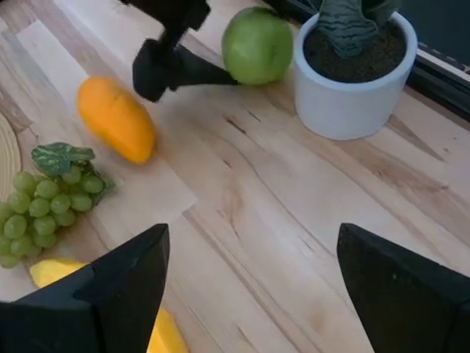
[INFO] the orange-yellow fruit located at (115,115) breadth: 2 in
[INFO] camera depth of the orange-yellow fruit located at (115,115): 12 in
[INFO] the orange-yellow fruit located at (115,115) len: 4 in
